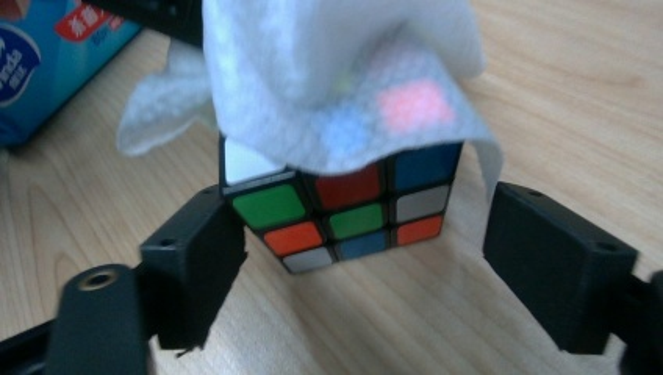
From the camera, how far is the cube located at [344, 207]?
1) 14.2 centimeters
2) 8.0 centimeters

2) 8.0 centimeters

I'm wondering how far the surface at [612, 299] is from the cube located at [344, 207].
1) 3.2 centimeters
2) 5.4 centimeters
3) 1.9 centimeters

2) 5.4 centimeters

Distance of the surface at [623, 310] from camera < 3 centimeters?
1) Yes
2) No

2) No

